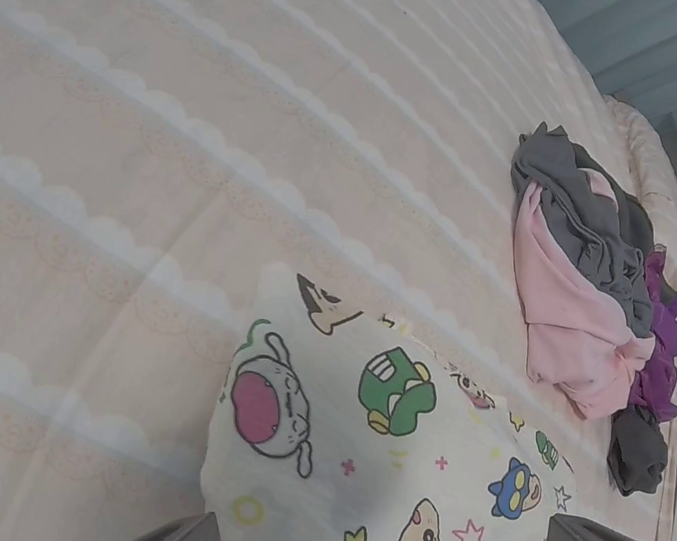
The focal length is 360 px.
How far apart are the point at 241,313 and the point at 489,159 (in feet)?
1.00

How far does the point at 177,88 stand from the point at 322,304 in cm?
15.4

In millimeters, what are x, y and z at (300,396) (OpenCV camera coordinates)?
(-18, 56, 154)

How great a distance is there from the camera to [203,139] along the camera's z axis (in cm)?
20.0

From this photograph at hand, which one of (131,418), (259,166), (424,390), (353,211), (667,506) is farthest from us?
(667,506)

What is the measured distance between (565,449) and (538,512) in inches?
6.10

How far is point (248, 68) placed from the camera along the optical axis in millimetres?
231

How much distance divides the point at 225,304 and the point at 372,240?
0.11m

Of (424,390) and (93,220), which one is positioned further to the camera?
(424,390)

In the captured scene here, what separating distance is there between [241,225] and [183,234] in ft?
0.10

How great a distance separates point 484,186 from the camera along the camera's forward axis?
33.9 centimetres

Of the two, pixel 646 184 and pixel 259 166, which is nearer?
pixel 259 166

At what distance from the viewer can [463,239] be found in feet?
0.97

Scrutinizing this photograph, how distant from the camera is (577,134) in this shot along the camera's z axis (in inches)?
23.08

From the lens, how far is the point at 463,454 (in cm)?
18.4

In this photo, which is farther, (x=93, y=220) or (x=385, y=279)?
(x=385, y=279)

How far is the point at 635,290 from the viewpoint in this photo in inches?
13.82

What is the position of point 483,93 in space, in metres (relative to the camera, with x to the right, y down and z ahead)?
(0.167, -0.220, 0.403)

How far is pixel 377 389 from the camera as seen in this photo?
0.569 feet

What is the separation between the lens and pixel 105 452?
0.426 ft

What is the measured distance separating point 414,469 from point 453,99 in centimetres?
35.2

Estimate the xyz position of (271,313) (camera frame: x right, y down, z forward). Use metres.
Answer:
(-0.031, 0.019, 0.165)

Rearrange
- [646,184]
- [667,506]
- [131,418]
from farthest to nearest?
[646,184]
[667,506]
[131,418]
